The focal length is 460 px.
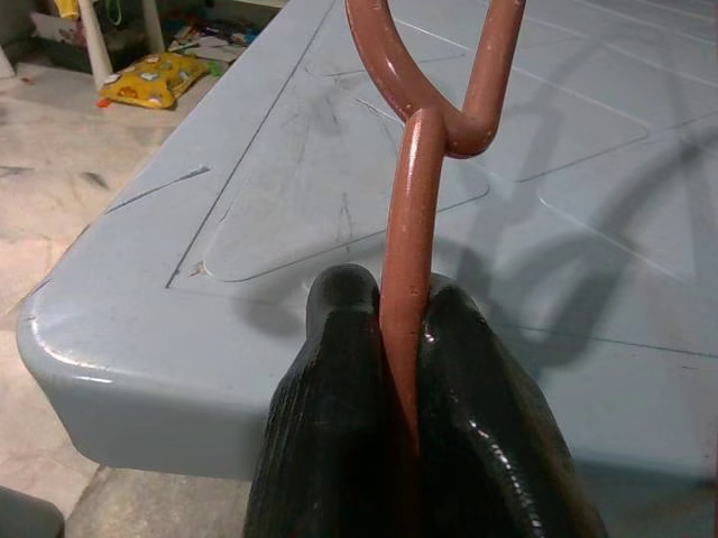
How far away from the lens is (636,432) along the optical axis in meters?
0.108

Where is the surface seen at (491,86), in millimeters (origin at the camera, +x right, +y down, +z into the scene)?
(29, -41, 101)

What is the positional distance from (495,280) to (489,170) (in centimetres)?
6.6

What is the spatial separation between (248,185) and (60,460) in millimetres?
863

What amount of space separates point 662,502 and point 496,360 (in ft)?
0.294

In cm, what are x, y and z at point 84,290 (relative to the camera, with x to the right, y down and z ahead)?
(-7.3, 0.6, 12.0)

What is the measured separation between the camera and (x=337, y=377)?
6.1 centimetres

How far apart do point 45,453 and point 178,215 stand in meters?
0.876

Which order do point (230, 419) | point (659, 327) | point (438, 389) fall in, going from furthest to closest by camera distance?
point (659, 327) > point (230, 419) > point (438, 389)

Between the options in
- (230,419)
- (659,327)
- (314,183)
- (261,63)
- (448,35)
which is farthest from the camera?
(448,35)

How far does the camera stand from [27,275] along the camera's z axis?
3.444 feet

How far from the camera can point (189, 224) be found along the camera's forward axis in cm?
14.3

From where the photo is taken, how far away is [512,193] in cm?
17.9

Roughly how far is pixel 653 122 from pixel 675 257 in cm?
12.5

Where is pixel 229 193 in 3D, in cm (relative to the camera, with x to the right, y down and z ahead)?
(-4.5, -2.6, 15.8)

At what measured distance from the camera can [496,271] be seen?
0.474ft

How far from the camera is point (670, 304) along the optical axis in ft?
0.468

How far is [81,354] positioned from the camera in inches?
4.18

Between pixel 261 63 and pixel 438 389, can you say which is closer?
pixel 438 389

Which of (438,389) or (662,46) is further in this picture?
(662,46)

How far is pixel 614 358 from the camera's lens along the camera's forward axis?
0.408 feet

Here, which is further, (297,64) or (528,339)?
(297,64)

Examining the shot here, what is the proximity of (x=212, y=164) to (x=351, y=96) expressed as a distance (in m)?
0.090
